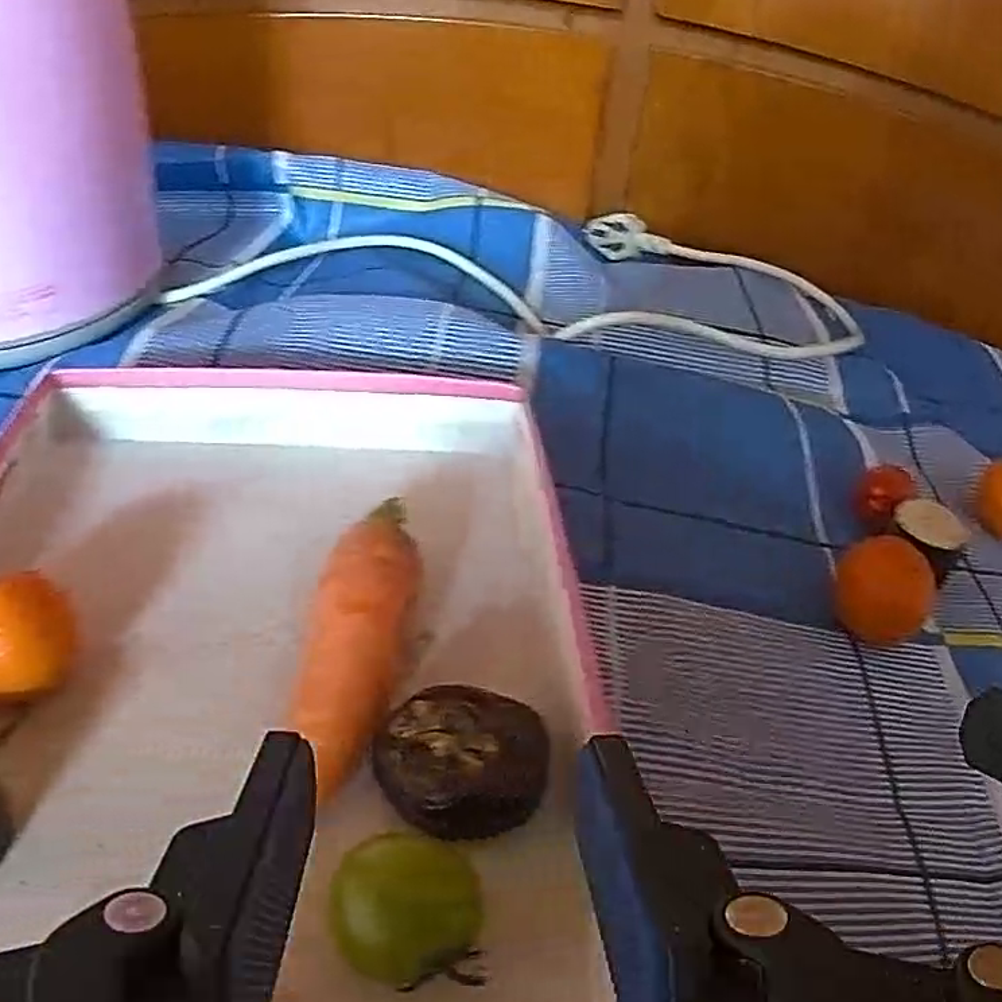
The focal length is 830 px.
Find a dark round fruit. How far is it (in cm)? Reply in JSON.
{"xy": [462, 761], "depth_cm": 18.5}
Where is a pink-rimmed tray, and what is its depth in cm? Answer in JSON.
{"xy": [301, 384], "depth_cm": 29.8}
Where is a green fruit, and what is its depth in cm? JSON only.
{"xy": [404, 909], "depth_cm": 15.0}
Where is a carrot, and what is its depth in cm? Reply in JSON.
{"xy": [361, 637], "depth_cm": 21.0}
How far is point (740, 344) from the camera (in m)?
0.36
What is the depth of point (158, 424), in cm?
30.1
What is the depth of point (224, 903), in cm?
7.9
